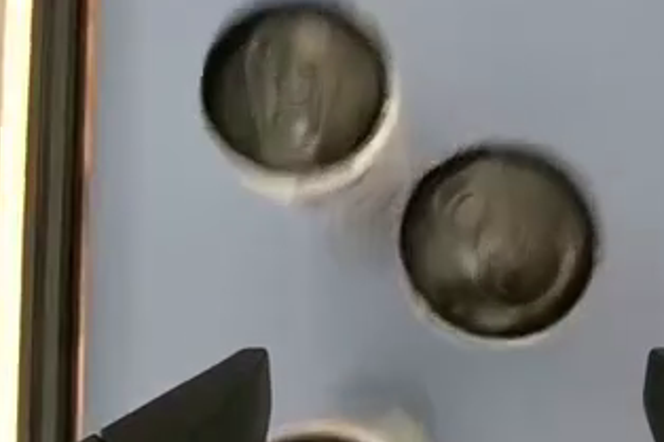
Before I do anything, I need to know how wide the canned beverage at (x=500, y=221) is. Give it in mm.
51 millimetres
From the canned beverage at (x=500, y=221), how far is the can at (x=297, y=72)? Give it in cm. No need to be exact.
7 centimetres
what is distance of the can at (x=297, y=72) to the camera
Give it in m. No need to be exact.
0.19 metres
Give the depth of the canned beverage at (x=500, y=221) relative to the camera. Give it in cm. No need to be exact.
18 centimetres
